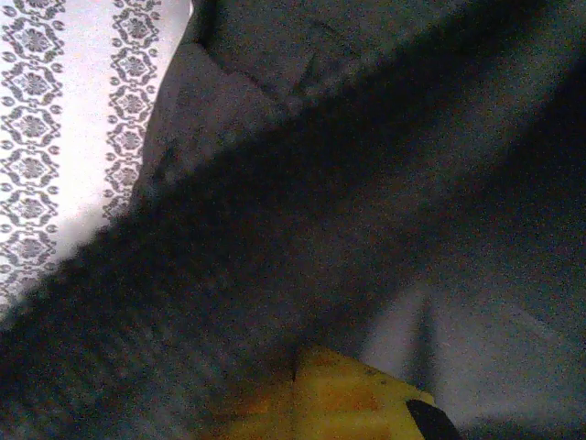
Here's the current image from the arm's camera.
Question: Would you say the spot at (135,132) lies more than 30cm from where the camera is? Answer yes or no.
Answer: yes

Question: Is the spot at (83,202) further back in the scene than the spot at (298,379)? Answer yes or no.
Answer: yes

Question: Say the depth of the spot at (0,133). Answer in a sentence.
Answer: As far as I can tell, the spot at (0,133) is 50.0cm from the camera.

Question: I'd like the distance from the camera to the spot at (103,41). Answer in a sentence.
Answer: From where the picture was taken, the spot at (103,41) is about 55.5cm away.

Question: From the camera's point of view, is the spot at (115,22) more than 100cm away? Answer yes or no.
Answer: no

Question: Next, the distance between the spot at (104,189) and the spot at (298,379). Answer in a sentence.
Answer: The spot at (104,189) and the spot at (298,379) are 60.5cm apart.

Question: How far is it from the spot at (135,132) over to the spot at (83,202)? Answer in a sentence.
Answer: As the crow flies, the spot at (135,132) to the spot at (83,202) is 14.0cm.

